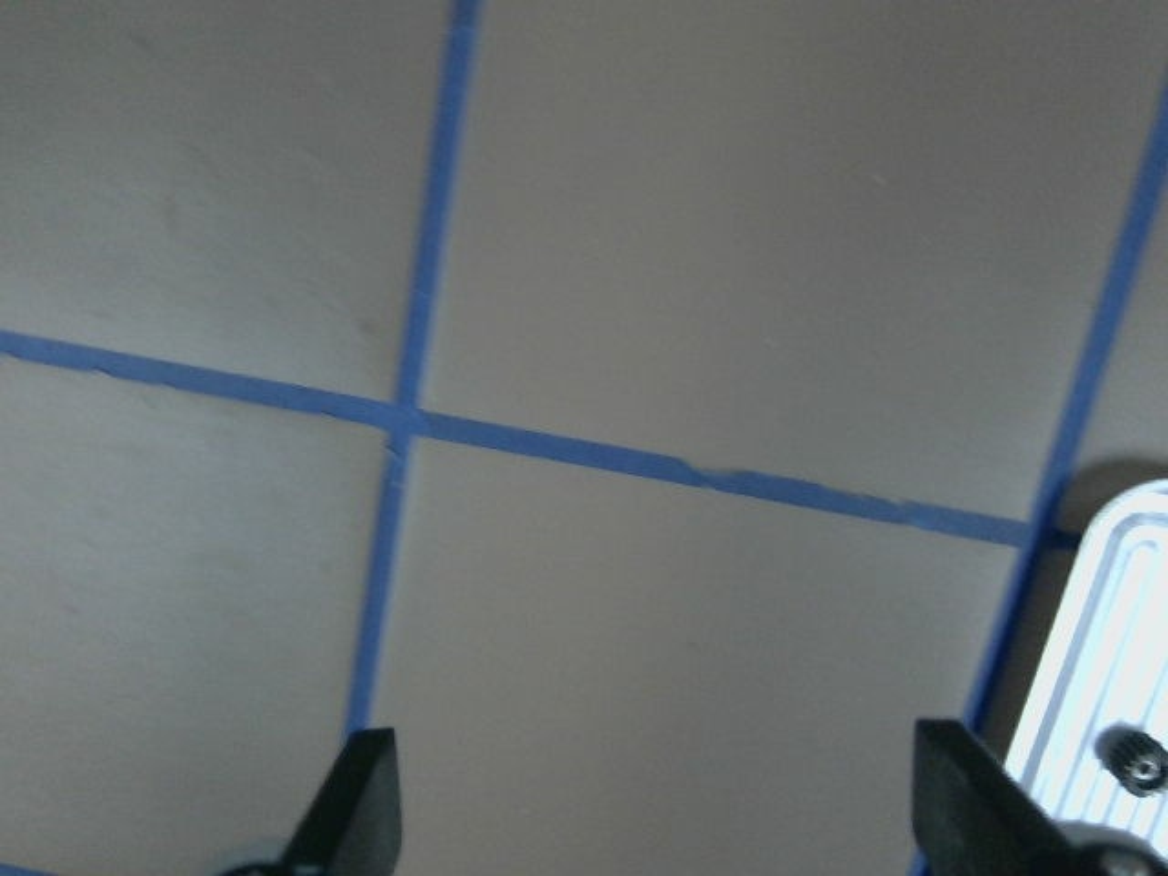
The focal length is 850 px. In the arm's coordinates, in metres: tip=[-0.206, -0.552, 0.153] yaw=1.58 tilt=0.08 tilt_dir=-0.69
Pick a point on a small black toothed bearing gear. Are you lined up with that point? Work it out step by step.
Small black toothed bearing gear: at (1128, 752)
Going straight down, the gripper lands at: (642, 517)
Offset right in the image ~ 0.185 m
Offset up in the image ~ -0.096 m
Image right, in the arm's axes = (cos(yaw), sin(yaw)) = (cos(1.58), sin(1.58)) = (-0.009, 1.000)
Image up, in the arm's axes = (-sin(yaw), cos(yaw)) = (-1.000, -0.009)
Move = offset right * image right + offset up * image up = 0.185 * (-0.009, 1.000) + (-0.096) * (-1.000, -0.009) = (0.094, 0.186) m
New position = tip + move = (-0.206, -0.552) + (0.094, 0.186) = (-0.112, -0.366) m
Distance to move = sqrt(0.094**2 + 0.186**2) = 0.208 m
Lined up (within 0.02 m)? 0.208 >= 0.02, so no
